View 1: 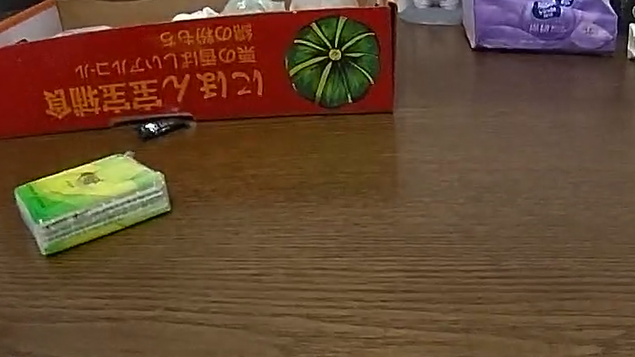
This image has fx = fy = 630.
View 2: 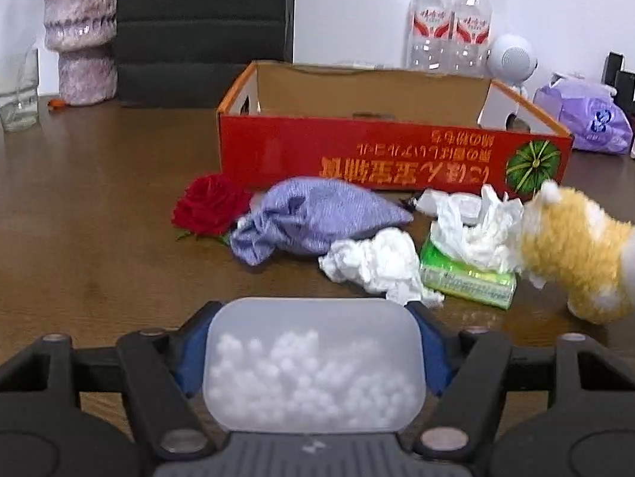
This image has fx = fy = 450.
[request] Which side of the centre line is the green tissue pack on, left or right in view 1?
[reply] left
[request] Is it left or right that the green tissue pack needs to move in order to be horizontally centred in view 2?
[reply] left
